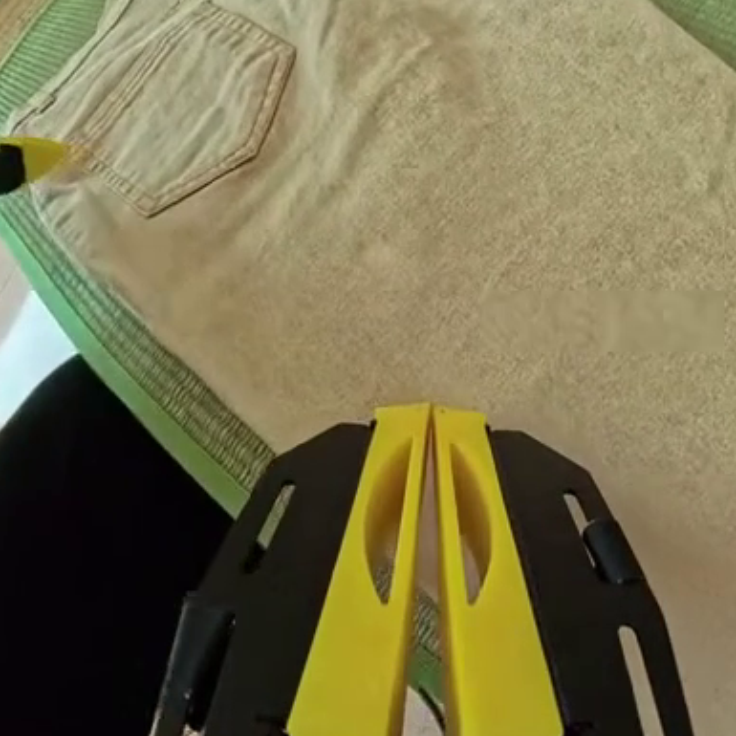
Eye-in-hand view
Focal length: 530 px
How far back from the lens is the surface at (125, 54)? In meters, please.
~0.314 meters

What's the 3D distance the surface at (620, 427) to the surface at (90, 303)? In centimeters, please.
~26.9 centimeters

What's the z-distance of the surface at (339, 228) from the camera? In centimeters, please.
~22.1 centimeters

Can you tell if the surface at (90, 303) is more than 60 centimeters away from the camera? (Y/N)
N

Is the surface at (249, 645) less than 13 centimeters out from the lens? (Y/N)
Y

